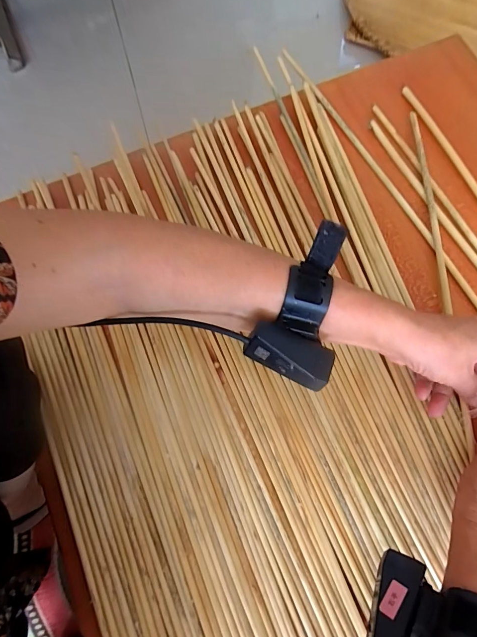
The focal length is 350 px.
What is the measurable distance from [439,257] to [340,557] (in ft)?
1.156

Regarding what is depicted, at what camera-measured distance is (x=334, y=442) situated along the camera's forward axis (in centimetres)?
33.0

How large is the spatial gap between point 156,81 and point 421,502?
5.094 ft

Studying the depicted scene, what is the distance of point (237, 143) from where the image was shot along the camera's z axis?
1.705 feet

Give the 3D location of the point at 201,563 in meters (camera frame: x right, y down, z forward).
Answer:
(-0.034, 0.240, 0.306)

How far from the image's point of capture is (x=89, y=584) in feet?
1.039

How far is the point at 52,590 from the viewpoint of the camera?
510 millimetres

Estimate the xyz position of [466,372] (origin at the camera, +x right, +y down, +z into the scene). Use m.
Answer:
(0.206, 0.051, 0.283)

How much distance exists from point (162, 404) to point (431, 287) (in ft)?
1.093

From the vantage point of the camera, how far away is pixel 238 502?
0.323 meters

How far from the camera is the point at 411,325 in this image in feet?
0.902

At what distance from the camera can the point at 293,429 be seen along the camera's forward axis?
344mm

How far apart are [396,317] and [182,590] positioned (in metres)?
0.318

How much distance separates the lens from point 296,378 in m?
0.277

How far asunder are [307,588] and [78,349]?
350mm

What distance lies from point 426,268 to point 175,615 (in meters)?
0.452

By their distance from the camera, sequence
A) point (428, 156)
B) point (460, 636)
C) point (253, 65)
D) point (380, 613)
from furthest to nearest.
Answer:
point (253, 65) > point (428, 156) > point (380, 613) > point (460, 636)

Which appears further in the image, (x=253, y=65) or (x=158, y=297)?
(x=253, y=65)

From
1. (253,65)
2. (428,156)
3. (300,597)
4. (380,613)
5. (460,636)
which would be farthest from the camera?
(253,65)

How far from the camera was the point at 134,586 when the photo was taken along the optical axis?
0.309 m

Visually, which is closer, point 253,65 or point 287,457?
point 287,457

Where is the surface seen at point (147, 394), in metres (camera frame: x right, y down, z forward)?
(-0.094, 0.090, 0.388)

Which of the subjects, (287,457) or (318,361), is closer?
(318,361)
